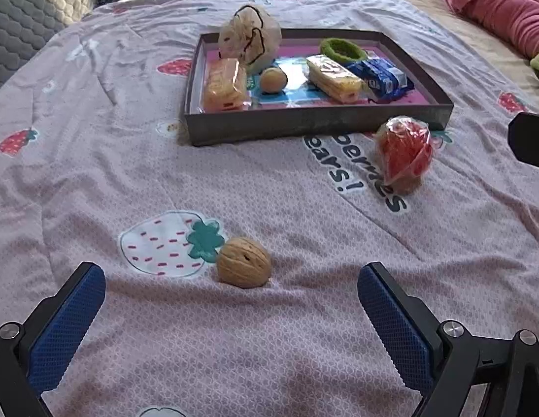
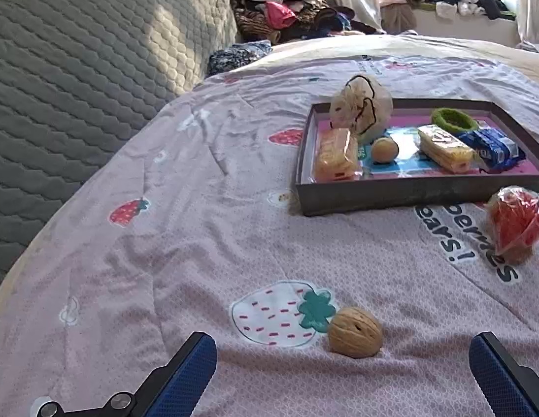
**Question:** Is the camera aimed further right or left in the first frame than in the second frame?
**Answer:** Right.

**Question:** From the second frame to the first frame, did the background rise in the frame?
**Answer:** Yes.

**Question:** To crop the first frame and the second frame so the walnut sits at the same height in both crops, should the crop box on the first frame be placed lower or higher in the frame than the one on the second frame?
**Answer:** Higher.

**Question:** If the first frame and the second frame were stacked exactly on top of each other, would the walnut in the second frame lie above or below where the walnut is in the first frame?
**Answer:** Below.

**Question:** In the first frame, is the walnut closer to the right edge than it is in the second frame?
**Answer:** No.

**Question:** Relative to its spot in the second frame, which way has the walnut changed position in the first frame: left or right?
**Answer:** Left.

